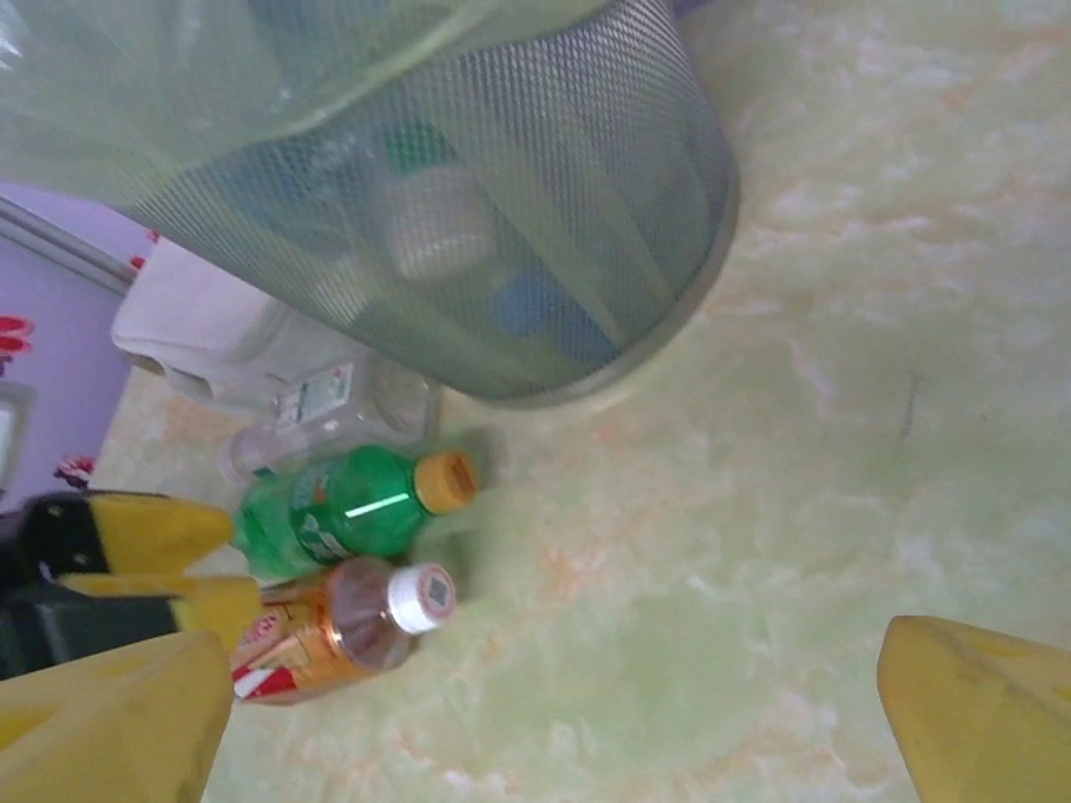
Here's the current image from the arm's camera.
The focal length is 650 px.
Vertical direction in the photo, the white container at (225, 342) to the white cap at (422, 594): down.
In this shot, the vertical image direction of the green bottle at (358, 502) with respect to the white container at (225, 342) is down.
direction to move the white container at (225, 342) to reach the white cap at (422, 594), left or right: right
To be horizontally centred in the photo, the green bottle at (358, 502) would need to move right.
